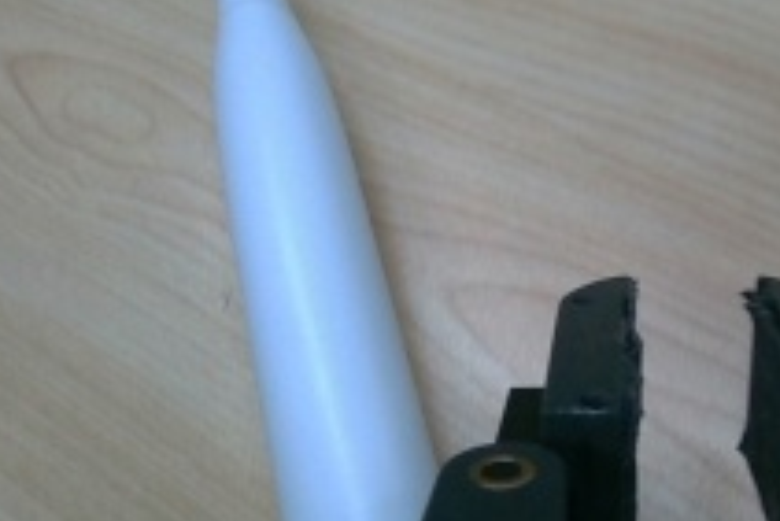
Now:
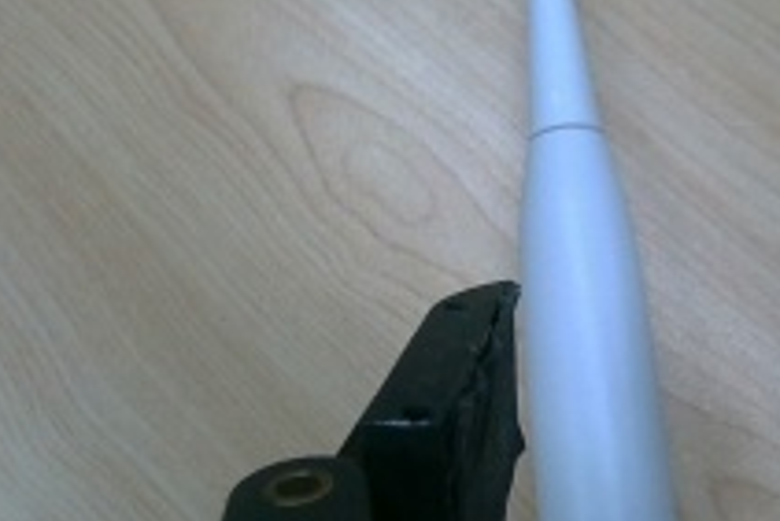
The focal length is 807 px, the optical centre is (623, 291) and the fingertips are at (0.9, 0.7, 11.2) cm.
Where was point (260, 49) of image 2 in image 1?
out of view
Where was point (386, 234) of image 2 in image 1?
[108, 156]
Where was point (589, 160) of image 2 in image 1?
[269, 20]
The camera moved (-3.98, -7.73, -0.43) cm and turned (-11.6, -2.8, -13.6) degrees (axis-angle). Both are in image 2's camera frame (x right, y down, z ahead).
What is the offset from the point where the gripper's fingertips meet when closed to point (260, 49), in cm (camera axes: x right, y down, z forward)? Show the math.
Match in image 1: out of view, so can't triangulate
Depth ≈ 18.4 cm
Right of the camera = (x - centre x) × depth / focal length = (260 - 623) × 18.4 / 807 = -8.3 cm
Down from the camera = (y - centre y) × depth / focal length = (49 - 291) × 18.4 / 807 = -5.5 cm
From the fingertips = (right, down, depth) - fingertips = (-8.3, -5.5, 18.4) - (0.9, 0.7, 11.2) = (-9.2, -6.2, 7.2) cm
Between the fingers? no
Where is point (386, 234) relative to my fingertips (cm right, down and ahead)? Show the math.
Match in image 1: (108, 156)
Lens distortion: small
Without the rotation = (108, 156) rotated by (11.6, 2.8, 13.6) degrees = (195, -133)
Disparity in y = -133 - 234 = -367 px
Pixels from centre = -133 - 291 = -424 px
Depth = (focal length × move down - pixels from centre × move ahead) / disparity = (807 × (-7.73) - (-424) × (-0.43)) / (-367) = (-6238.11 - 182.32) / (-367) = -6420.43 / (-367) = 17.5 cm
Right of the camera = (x - centre x) × depth / focal length = (386 - 623) × 17.5 / 807 = -5.1 cm
Down from the camera = (y - centre y) × depth / focal length = (234 - 291) × 17.5 / 807 = -1.2 cm
From the fingertips = (right, down, depth) - fingertips = (-5.1, -1.2, 17.5) - (0.9, 0.7, 11.2) = (-6.0, -1.9, 6.3) cm
Between the fingers? no
